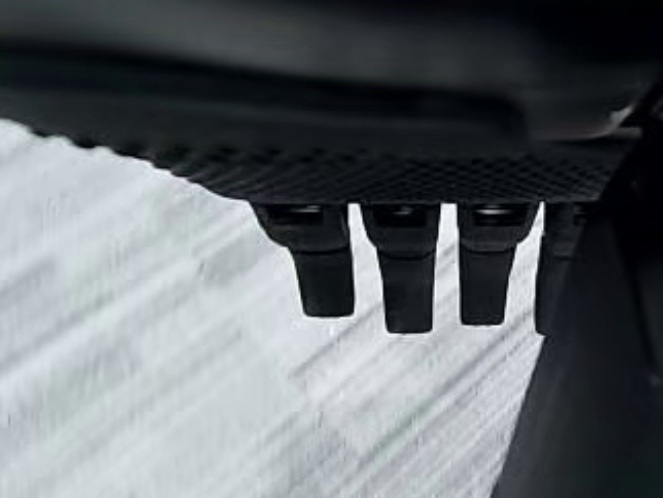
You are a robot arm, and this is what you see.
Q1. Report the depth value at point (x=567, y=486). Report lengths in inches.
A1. 2.5

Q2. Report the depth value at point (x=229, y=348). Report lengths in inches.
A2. 24.9

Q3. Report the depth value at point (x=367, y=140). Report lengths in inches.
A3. 2.9

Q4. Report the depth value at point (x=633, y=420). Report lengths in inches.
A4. 2.2

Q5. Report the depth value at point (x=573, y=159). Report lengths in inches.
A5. 2.8

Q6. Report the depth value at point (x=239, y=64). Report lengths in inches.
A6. 2.4

